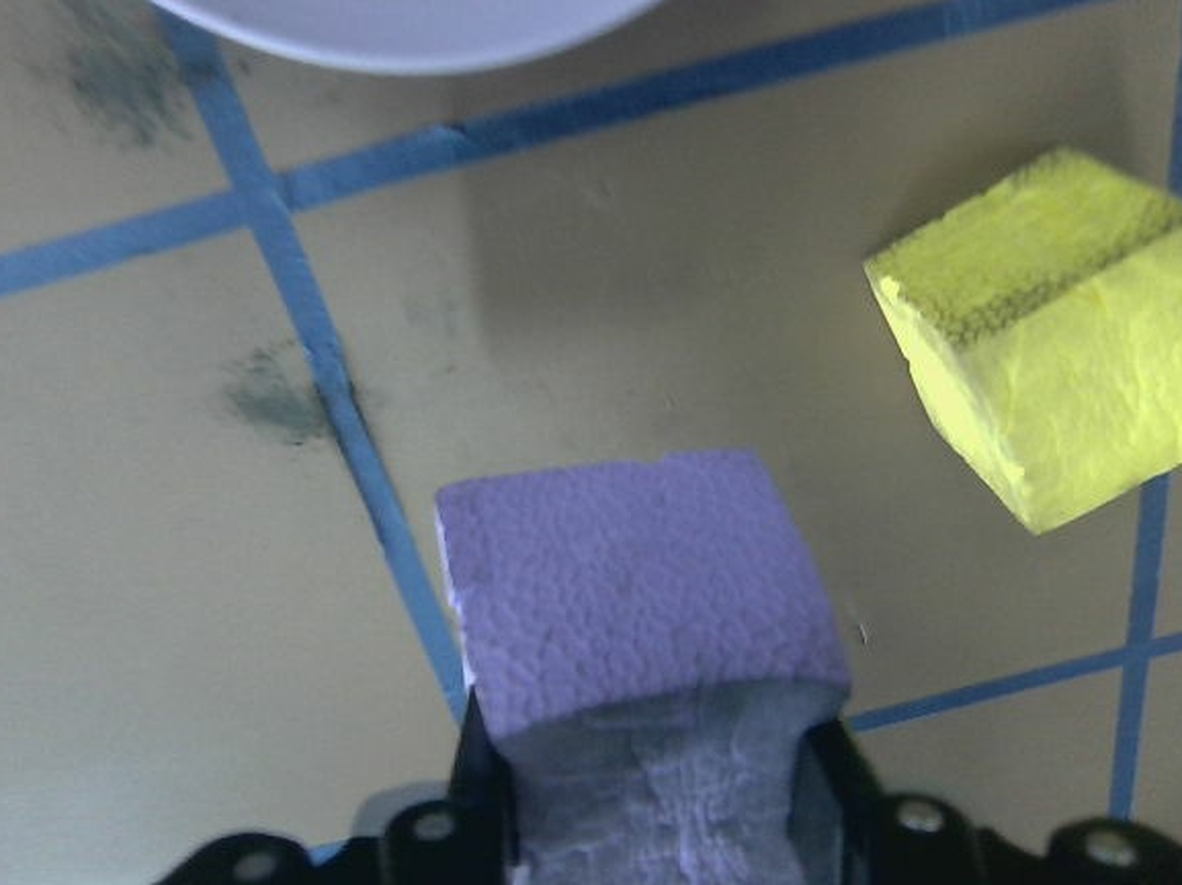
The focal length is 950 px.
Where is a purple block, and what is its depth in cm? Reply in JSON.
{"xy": [613, 582], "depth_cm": 14.5}
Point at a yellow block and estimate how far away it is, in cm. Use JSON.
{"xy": [1053, 310], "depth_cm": 20.6}
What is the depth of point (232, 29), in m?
0.190
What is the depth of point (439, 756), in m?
0.333
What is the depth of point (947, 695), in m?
0.346
